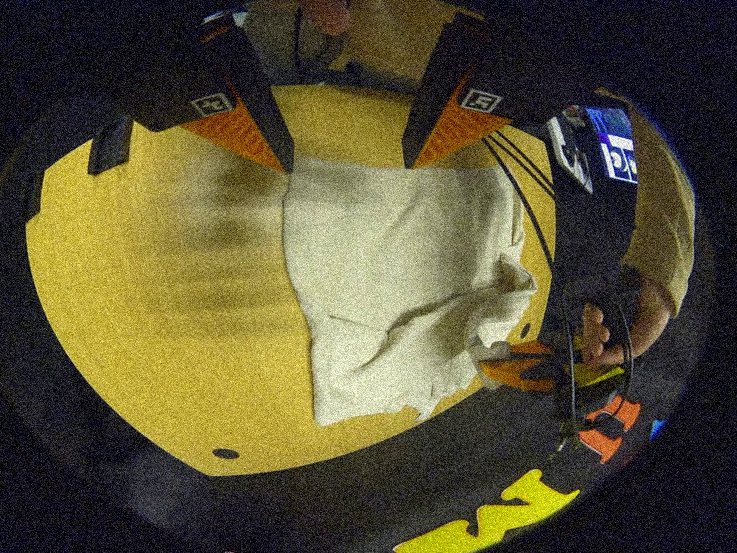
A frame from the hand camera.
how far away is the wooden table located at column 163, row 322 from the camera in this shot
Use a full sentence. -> The estimated depth of the wooden table located at column 163, row 322 from the camera is 0.208m.
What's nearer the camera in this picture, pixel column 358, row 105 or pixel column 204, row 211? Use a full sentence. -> Looking at pixel column 358, row 105 and pixel column 204, row 211, what sits nearer the lens is pixel column 204, row 211.
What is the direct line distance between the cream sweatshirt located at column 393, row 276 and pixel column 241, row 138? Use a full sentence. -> The Euclidean distance from the cream sweatshirt located at column 393, row 276 to pixel column 241, row 138 measures 0.267m.
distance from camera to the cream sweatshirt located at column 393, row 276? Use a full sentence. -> The cream sweatshirt located at column 393, row 276 appears at a camera distance of 0.329m.
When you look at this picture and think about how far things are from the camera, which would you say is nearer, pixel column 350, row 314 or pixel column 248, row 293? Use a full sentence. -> Looking at pixel column 350, row 314 and pixel column 248, row 293, the camera sits closer to pixel column 248, row 293.
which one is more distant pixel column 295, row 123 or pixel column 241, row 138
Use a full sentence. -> Between pixel column 241, row 138 and pixel column 295, row 123, the one that lies farther from the camera is pixel column 295, row 123.
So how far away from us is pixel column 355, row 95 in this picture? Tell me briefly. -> Pixel column 355, row 95 appears at a camera distance of 0.237m.
